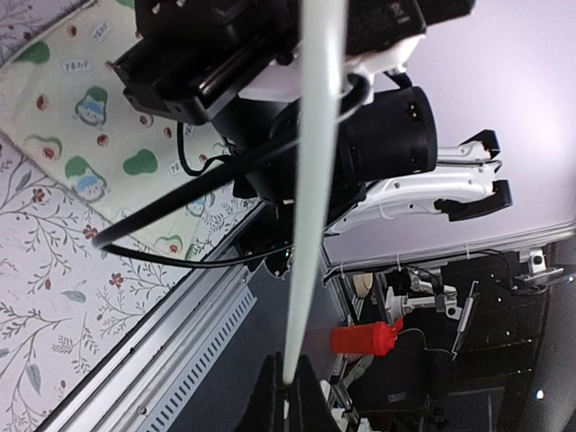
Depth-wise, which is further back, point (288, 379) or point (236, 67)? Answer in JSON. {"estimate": "point (236, 67)"}
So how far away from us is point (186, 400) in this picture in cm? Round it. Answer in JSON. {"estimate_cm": 35}
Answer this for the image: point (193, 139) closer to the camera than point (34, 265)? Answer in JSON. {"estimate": false}
